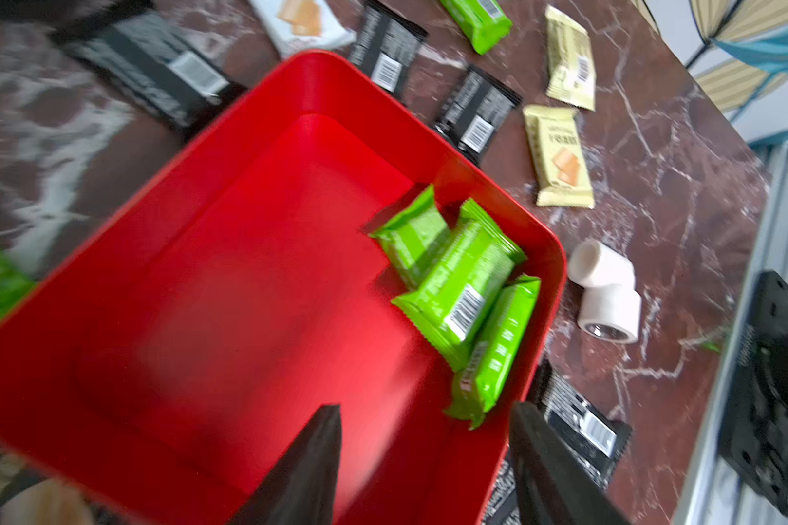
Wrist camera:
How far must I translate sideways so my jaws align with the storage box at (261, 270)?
left: 3.6 inches
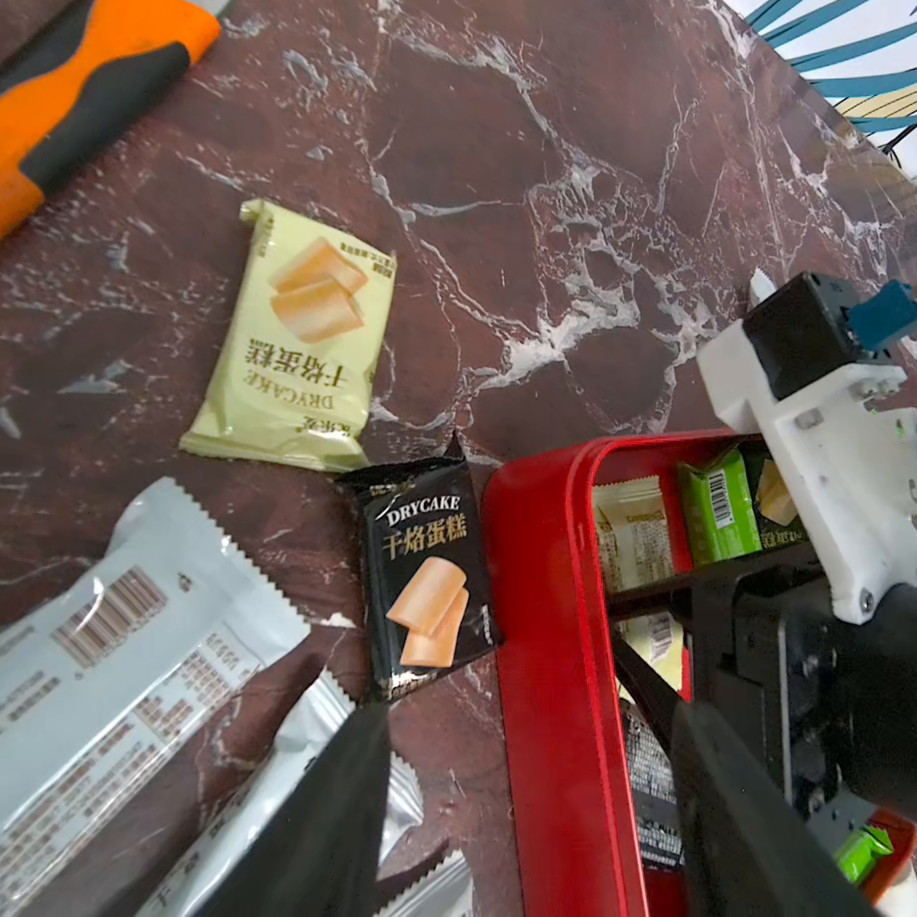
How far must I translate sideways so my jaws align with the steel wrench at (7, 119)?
left: 5.2 inches
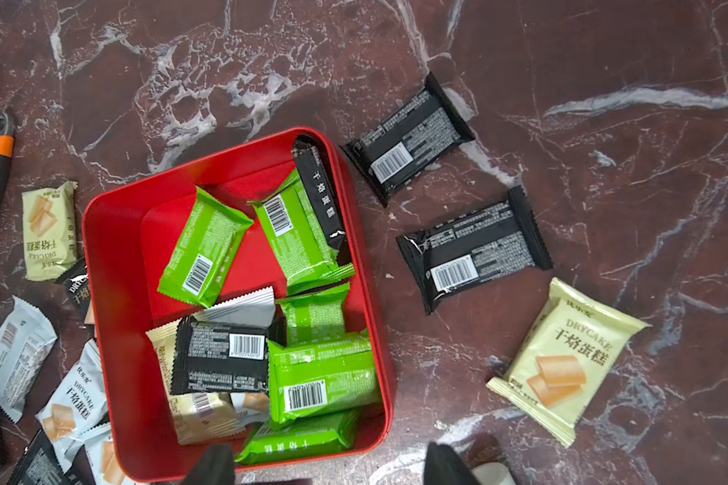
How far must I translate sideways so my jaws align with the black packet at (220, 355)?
left: 3.0 inches
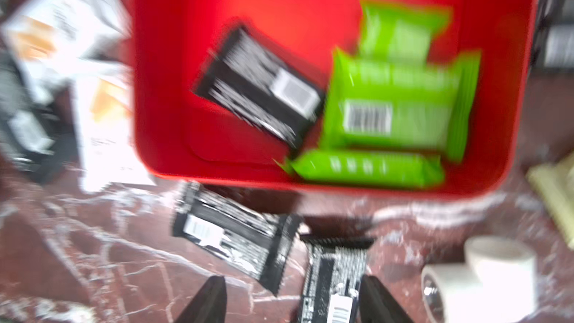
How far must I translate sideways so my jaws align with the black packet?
right: 1.0 inches
